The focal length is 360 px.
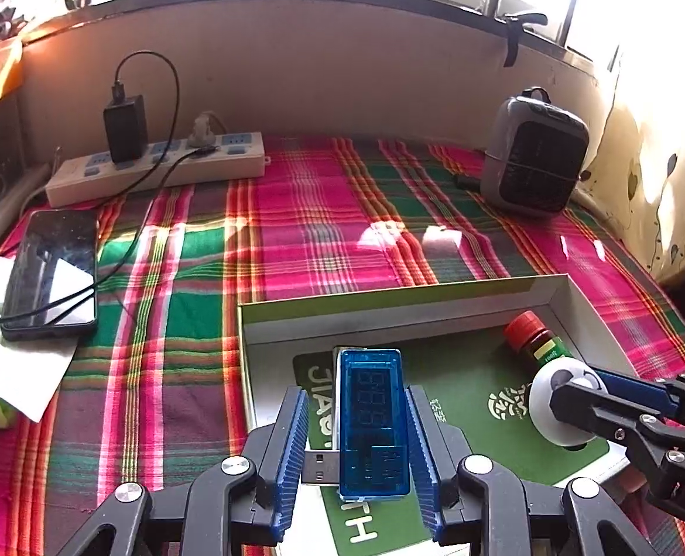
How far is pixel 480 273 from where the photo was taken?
0.959 ft

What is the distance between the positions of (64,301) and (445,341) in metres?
0.263

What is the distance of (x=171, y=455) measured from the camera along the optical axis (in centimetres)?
15.3

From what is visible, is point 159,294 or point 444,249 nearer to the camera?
point 159,294

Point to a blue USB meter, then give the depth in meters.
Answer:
(371, 420), 0.110 meters

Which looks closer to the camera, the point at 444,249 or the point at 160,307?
the point at 160,307

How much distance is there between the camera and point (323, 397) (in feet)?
0.620

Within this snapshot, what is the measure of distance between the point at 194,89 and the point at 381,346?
40.8cm

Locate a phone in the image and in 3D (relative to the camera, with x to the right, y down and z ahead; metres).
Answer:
(50,265), at (-0.225, -0.015, 0.211)

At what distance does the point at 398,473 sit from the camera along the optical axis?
100 mm

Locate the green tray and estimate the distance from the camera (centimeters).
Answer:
[412,292], 21.3 centimeters

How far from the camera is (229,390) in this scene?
186 mm

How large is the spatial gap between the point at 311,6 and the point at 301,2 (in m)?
0.014

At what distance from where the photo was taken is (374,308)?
0.213 metres

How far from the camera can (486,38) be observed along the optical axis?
40.7 centimetres

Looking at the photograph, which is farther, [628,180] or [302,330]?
[628,180]

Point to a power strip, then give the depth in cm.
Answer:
[211, 167], 34.4 cm

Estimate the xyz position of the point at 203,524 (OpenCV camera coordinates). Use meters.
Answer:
(-0.028, 0.048, 0.055)

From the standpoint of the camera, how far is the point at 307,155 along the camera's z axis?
1.390 ft

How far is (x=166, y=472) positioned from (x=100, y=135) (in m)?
0.471

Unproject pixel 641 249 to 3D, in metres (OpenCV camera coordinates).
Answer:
(0.502, -0.059, 0.454)
